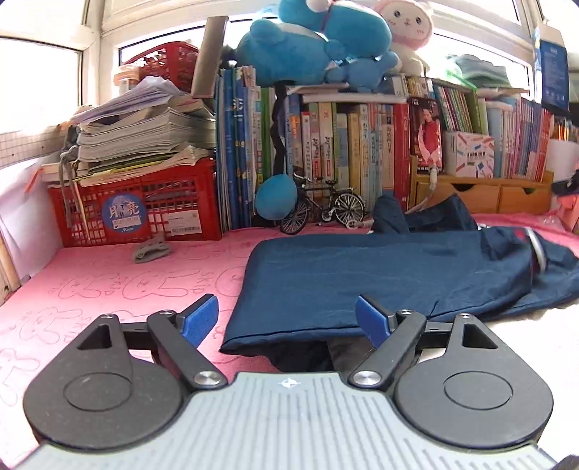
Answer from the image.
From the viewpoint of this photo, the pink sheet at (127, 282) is 32 cm away.
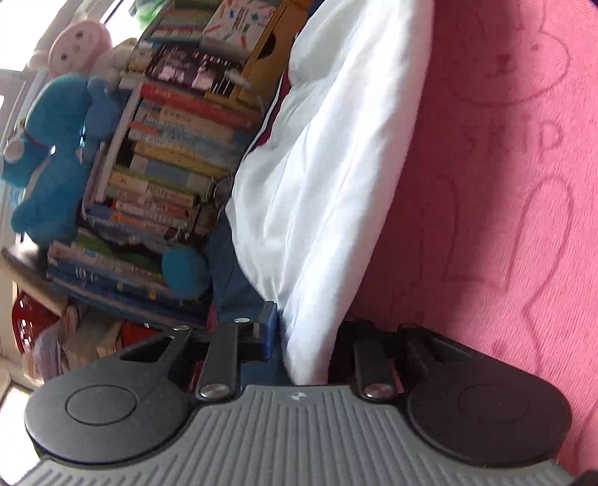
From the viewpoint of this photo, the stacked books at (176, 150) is 40 cm away.
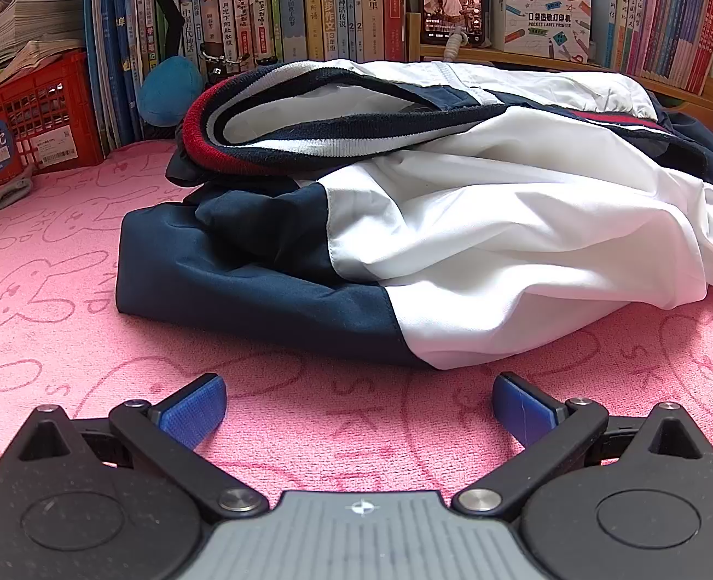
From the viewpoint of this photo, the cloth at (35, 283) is 21 cm away.
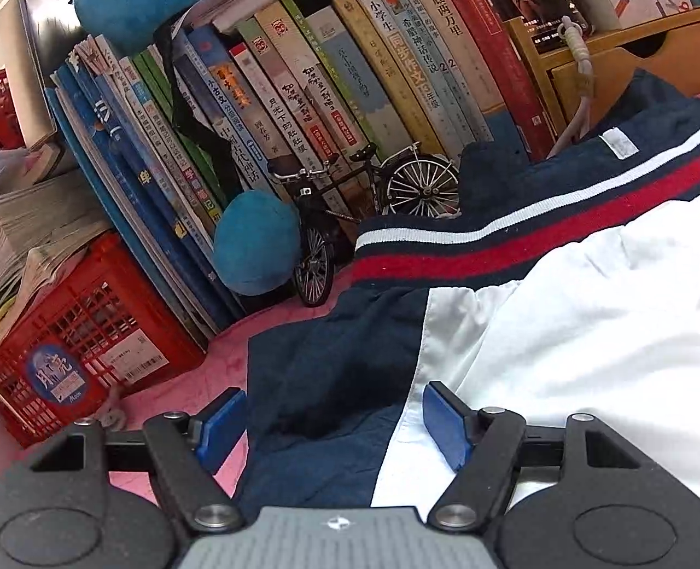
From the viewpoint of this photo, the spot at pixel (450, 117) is 32 cm away.
